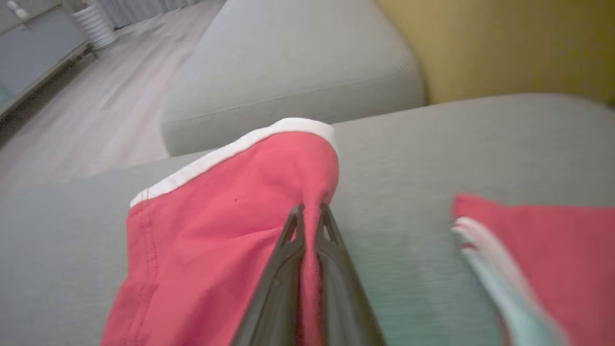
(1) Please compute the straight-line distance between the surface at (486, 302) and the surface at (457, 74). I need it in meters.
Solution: 0.40 m
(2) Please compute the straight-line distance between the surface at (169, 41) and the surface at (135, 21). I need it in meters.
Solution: 1.60 m
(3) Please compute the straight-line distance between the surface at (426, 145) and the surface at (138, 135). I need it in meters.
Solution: 1.35 m
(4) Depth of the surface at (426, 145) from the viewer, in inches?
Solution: 9 in
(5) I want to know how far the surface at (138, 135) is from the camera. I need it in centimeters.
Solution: 116 cm
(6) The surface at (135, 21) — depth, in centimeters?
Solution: 297 cm
